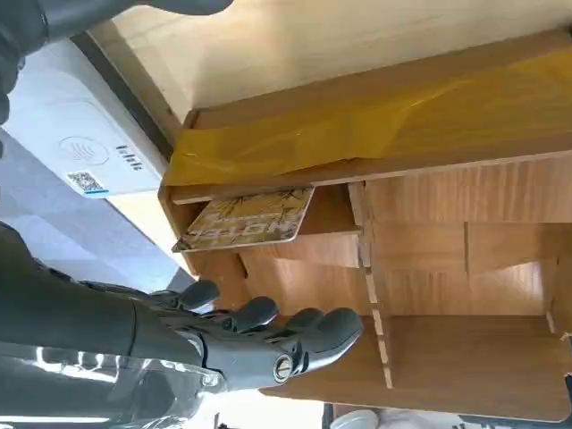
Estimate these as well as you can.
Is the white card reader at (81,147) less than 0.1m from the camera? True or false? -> false
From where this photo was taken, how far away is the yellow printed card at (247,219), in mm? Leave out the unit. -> 165
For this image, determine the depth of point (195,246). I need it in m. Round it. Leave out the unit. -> 0.15
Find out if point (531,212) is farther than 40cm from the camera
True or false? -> false
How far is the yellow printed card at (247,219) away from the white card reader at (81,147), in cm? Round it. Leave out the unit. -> 13
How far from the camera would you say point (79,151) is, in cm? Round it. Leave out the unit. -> 23
